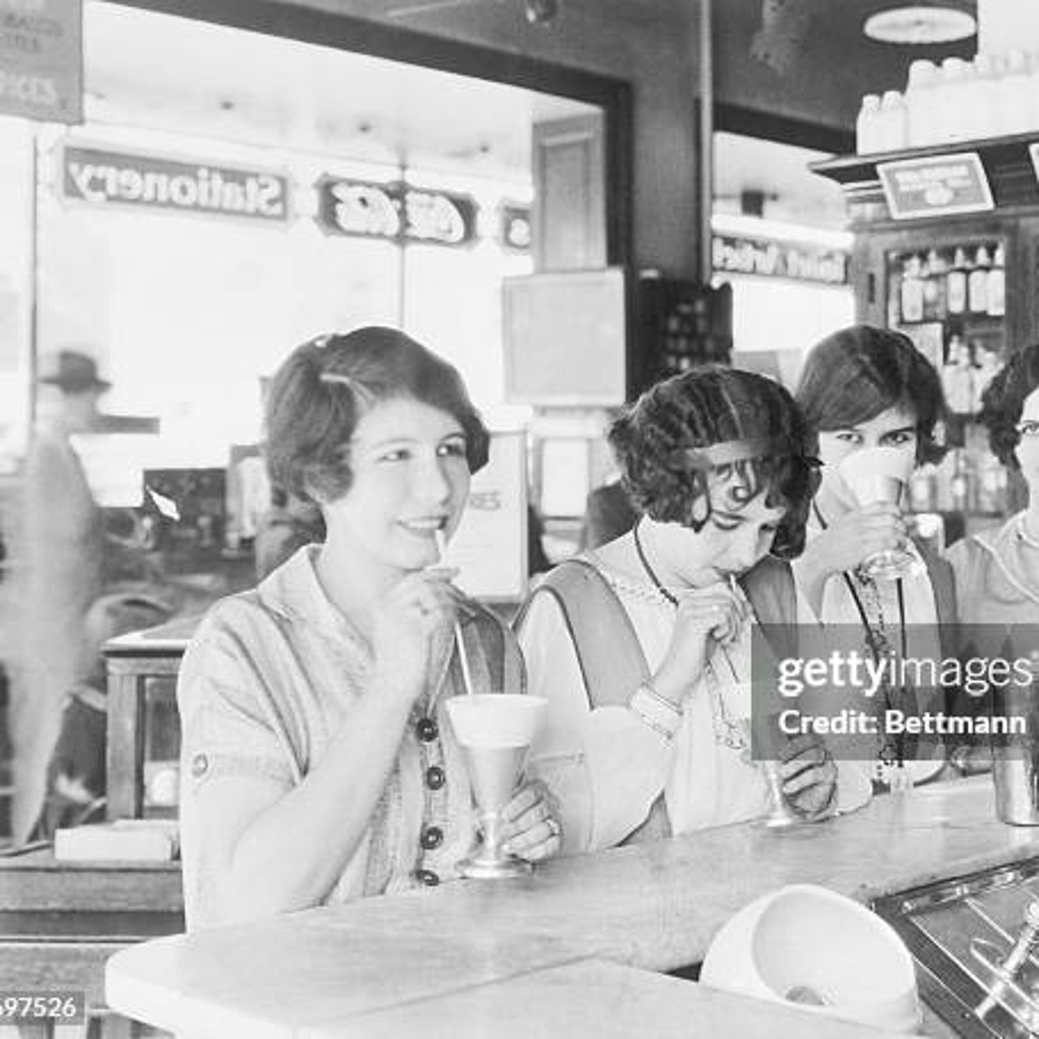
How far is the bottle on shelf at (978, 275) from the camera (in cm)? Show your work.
Endpoints: (978, 247), (977, 313)
True size ≈ 13.3 cm
Size in the image = √((978 - 977)² + (313 - 247)²) = 66 px
Focal length ≈ 1780 px
Depth = focal length × true size / size in the image = 1780 × 13.3 / 66 = 358.7 cm
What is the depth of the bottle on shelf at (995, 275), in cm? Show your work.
Endpoints: (999, 243), (999, 315)
True size ≈ 14.6 cm
Size in the image = 315 - 243 = 72 px
Depth = focal length × true size / size in the image = 1780 × 14.6 / 72 = 360.9 cm
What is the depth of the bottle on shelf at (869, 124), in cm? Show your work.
Endpoints: (868, 94), (871, 154)
True size ≈ 11.3 cm
Size in the image = √((871 - 868)² + (154 - 94)²) = 60 px
Depth = focal length × true size / size in the image = 1780 × 11.3 / 60 = 335.2 cm
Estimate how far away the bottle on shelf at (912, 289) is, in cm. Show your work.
Endpoints: (912, 257), (912, 322)
True size ≈ 12.6 cm
Size in the image = 322 - 257 = 65 px
Depth = focal length × true size / size in the image = 1780 × 12.6 / 65 = 345.0 cm
